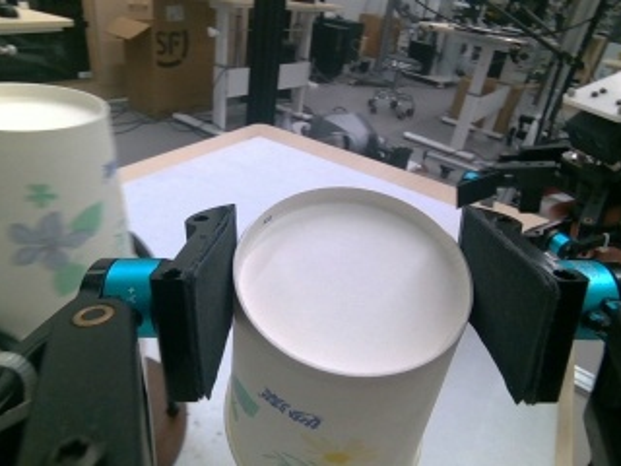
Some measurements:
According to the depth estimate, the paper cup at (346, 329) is 0.08 m from the camera.
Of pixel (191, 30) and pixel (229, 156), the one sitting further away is pixel (191, 30).
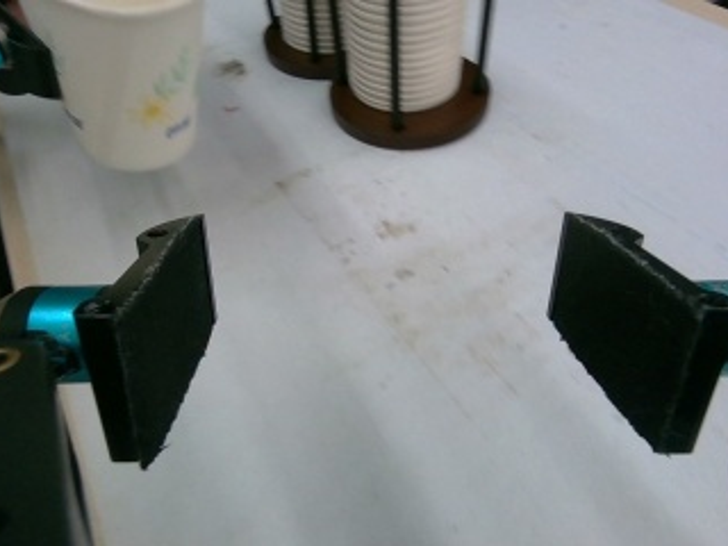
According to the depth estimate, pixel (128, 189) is 0.29 m from the camera.
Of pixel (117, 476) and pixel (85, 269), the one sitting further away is pixel (85, 269).
